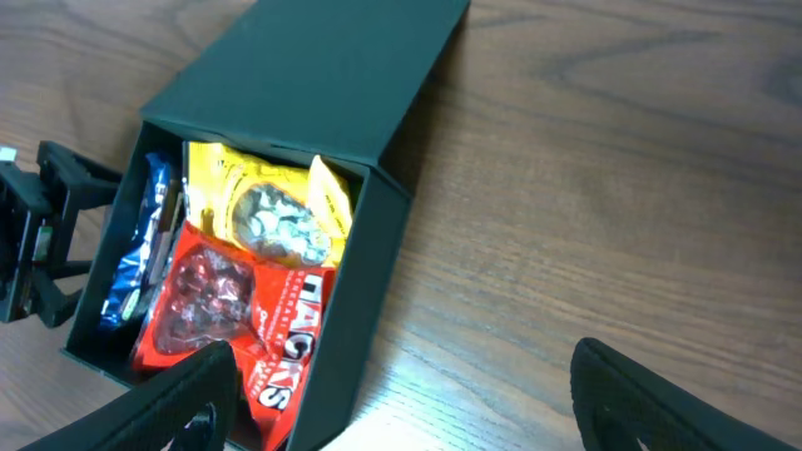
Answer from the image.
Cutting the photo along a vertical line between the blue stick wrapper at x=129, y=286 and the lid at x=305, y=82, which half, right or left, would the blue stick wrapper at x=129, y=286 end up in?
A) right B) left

B) left

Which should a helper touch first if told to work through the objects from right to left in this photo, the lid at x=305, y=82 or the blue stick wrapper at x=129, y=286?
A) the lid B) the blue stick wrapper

A) the lid

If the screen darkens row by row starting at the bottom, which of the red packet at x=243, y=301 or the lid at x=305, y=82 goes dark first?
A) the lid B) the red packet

B) the red packet

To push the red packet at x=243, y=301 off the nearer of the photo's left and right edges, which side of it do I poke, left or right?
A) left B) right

B) right

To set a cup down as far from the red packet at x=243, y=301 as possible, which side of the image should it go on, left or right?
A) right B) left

A) right

